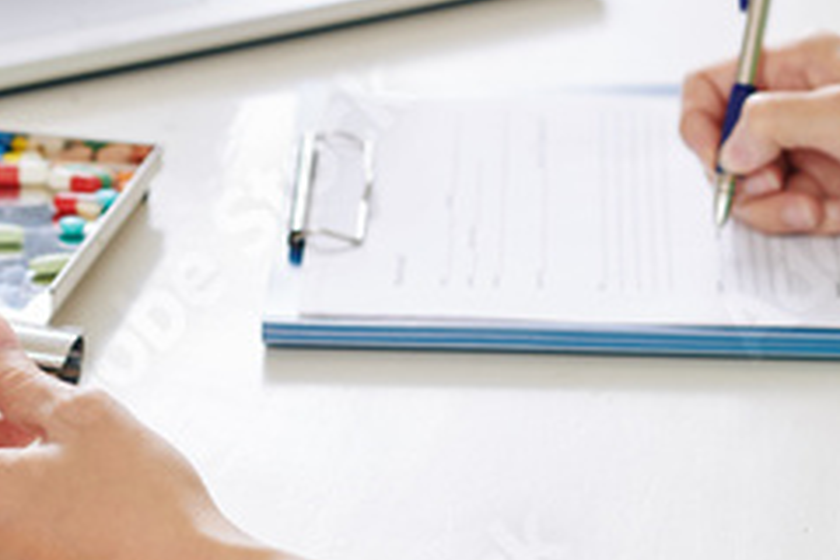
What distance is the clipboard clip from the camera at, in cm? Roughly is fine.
Close to 111cm.
